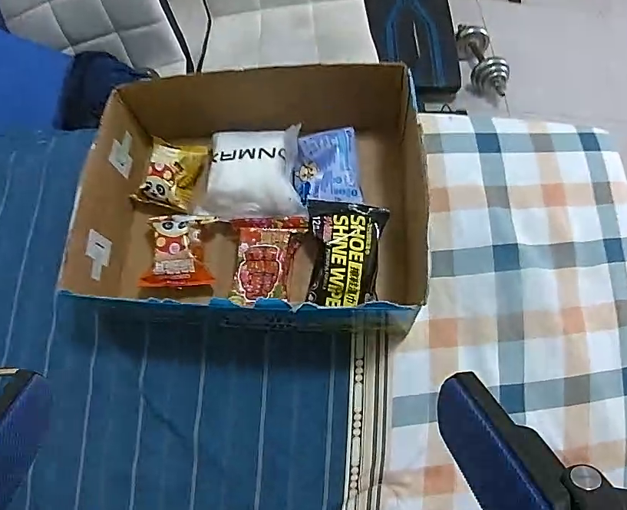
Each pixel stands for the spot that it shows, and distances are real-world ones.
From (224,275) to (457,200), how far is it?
0.268 metres

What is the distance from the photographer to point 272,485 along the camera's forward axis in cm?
42.1

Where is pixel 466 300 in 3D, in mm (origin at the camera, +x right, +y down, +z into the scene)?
(158, 47, 467)

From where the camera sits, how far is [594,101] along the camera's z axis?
1.379 meters

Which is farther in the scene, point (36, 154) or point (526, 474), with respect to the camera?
point (36, 154)

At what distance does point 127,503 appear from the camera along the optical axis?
419 millimetres

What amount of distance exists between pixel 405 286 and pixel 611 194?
0.291 m

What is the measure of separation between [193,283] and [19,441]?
15.44 inches

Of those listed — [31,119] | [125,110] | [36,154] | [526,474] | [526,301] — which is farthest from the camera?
[31,119]

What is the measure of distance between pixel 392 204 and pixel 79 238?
331mm

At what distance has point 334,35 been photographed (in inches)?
40.27

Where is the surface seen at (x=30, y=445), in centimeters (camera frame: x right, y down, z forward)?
(-6.5, 4.6, 9.0)

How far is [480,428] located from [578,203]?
490mm

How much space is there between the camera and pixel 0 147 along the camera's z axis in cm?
59.4

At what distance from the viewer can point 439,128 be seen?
0.543 metres

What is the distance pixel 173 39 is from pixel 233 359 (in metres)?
0.828

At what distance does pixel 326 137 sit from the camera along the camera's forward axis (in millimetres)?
494

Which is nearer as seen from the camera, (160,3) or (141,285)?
(141,285)

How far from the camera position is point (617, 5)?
61.09 inches

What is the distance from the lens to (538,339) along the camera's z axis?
1.450 ft

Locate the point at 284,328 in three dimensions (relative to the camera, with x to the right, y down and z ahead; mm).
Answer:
(-27, 70, 451)

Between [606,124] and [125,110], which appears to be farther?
[606,124]

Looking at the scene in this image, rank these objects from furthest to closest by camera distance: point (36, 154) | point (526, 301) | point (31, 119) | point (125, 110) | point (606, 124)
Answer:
1. point (606, 124)
2. point (31, 119)
3. point (36, 154)
4. point (125, 110)
5. point (526, 301)
